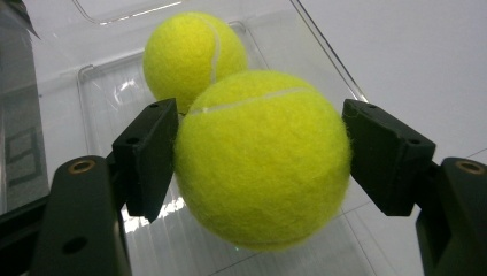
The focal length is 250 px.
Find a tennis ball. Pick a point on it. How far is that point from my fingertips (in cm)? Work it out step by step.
Where the fingertips would meet: at (254, 127), depth ~ 10.8 cm
Tennis ball: at (195, 54), depth ~ 13.0 cm
Ahead = object depth - fingertip depth = 13.0 - 10.8 = 2.2 cm
Right of the fingertips ~ -2.9 cm
Down from the fingertips ~ -3.9 cm
Total distance = sqrt(ahead**2 + right**2 + down**2) = sqrt(2.2**2 + (-2.9)**2 + (-3.9)**2) = 5.3 cm
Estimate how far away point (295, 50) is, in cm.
21.3
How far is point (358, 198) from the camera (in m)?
0.17
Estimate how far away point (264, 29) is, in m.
0.22
